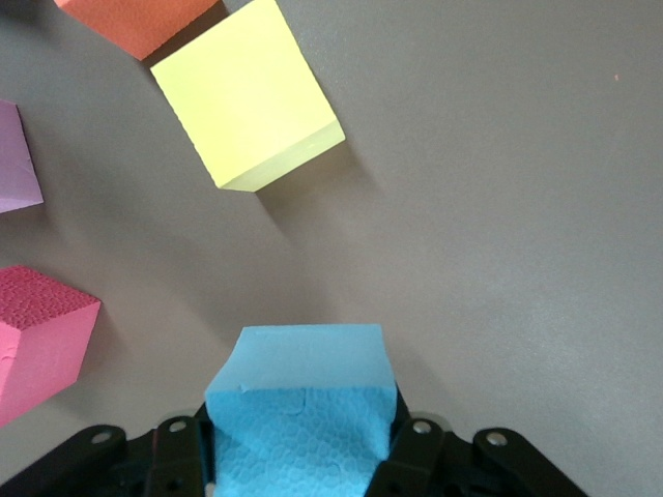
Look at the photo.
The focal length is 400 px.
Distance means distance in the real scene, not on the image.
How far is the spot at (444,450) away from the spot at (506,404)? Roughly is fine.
15 cm.
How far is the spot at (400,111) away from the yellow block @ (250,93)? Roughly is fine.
9 cm.
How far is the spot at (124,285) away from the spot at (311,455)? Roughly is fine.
19 cm.
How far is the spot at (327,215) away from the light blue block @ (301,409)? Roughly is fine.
14 cm.
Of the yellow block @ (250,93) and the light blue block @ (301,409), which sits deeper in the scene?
The yellow block.
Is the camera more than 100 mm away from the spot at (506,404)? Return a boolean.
True
